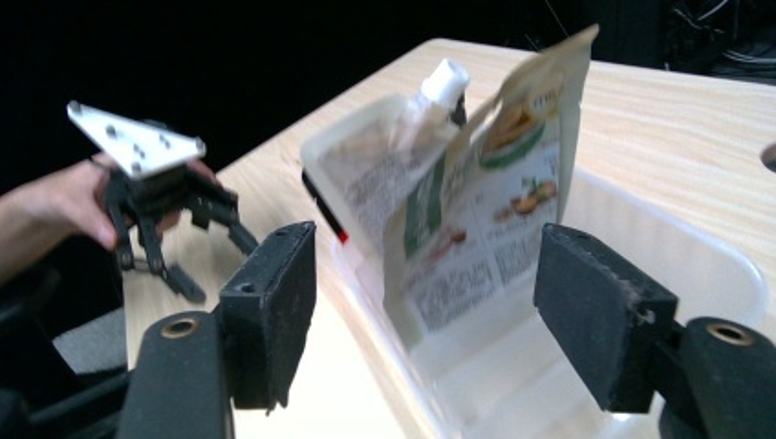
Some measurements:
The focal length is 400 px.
How should the green packet near (x=462, y=236) be displaced, using the camera's left/right, up/down and forward/back directions, so that it sits where the white cap near (x=443, y=86) is?
A: left: 0.009 m; up: 0.076 m; back: 0.001 m B: left: 0.009 m; down: 0.076 m; back: 0.001 m
A
Would a 0.03 m gap between the fingers be wide enough for the white cap near (x=443, y=86)?
A: No B: Yes
B
